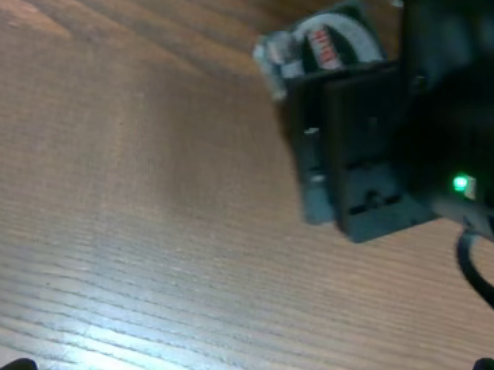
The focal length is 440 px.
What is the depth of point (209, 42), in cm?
25.7
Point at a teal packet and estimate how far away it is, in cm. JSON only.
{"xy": [330, 42], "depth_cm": 23.8}
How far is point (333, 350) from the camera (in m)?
0.28
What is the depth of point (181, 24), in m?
0.25
